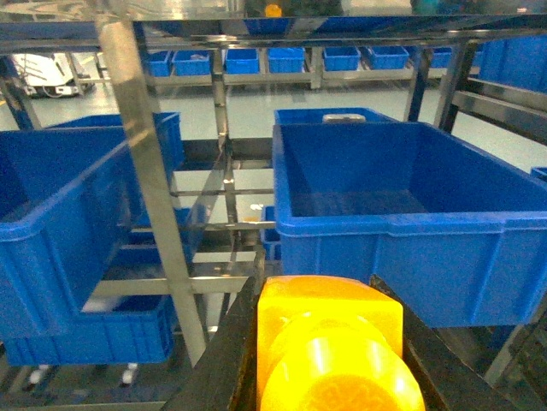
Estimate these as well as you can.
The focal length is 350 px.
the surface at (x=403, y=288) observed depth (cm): 40.8
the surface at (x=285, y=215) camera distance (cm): 37.5
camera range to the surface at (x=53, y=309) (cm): 42.1
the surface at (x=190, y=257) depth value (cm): 57.0
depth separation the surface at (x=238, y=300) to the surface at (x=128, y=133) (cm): 33.7
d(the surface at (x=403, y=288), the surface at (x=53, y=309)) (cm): 43.0
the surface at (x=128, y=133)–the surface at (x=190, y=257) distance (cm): 23.4
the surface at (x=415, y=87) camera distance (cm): 110.0
